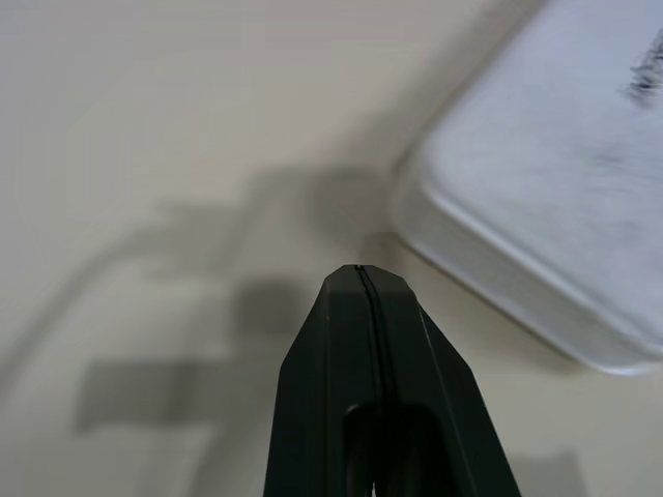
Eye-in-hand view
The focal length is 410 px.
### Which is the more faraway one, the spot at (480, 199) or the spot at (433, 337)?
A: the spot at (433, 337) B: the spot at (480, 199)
B

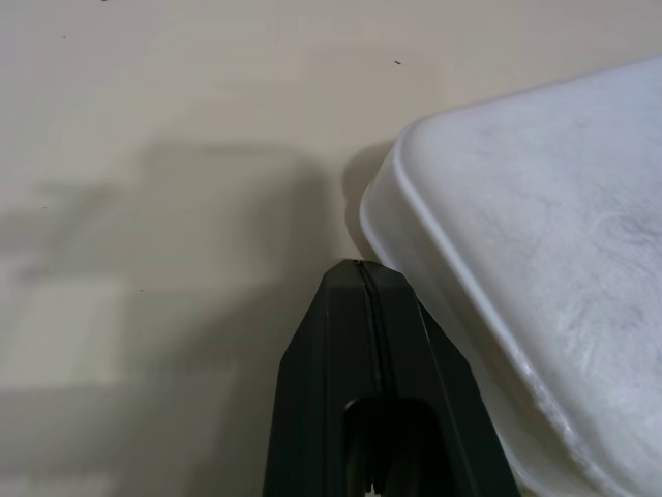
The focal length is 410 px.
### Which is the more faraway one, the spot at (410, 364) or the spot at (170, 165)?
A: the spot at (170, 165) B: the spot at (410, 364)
A

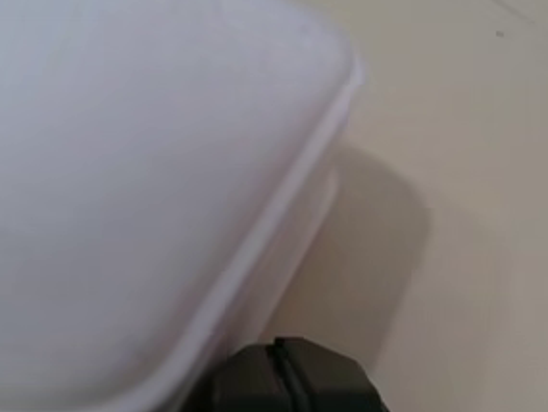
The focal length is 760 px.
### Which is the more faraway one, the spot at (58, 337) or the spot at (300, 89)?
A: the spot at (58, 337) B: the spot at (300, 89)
B

